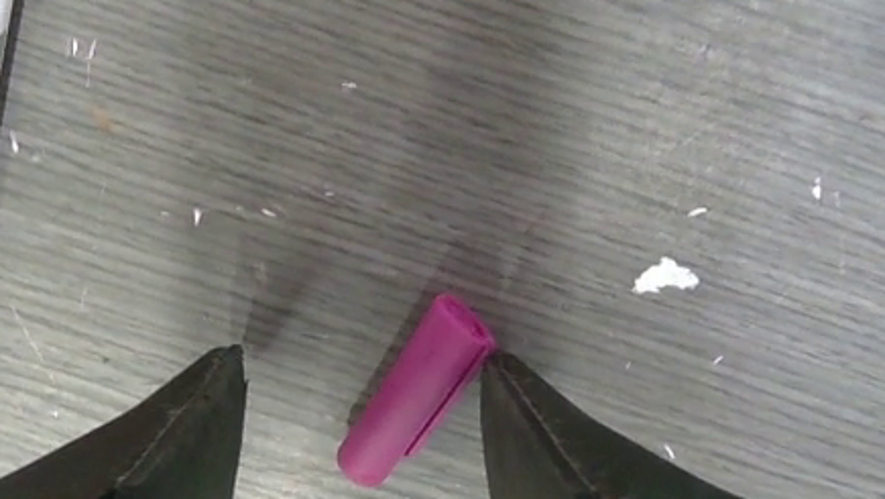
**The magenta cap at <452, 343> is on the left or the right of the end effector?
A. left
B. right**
B.

